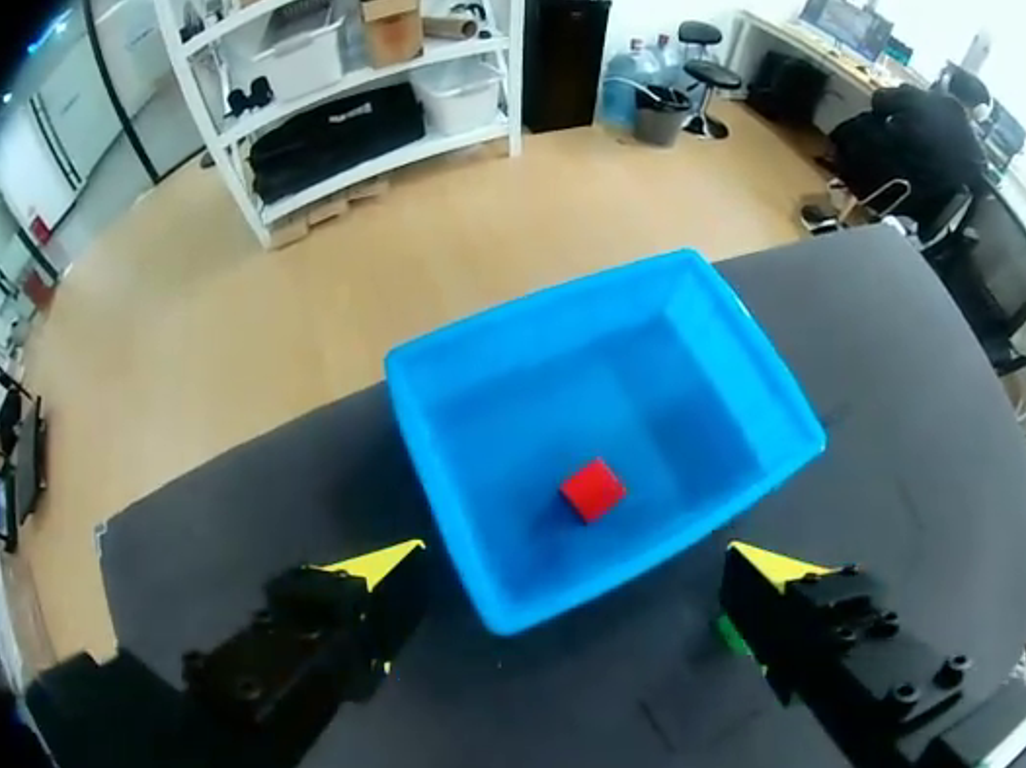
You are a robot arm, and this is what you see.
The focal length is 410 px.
**Question:** What does the red cube measure across?
1) 1.0 centimeters
2) 1.7 centimeters
3) 3.0 centimeters
**Answer:** 3

**Question:** In terms of distance to the camera, which is greater: the red cube or the blue plastic box?
1) the blue plastic box
2) the red cube
**Answer:** 1

**Question:** Estimate how far the red cube at (x=591, y=492) lies from the blue plastic box at (x=640, y=369) in the physical scene.
1) 11.2 centimeters
2) 21.3 centimeters
3) 40.3 centimeters
4) 5.9 centimeters
**Answer:** 1

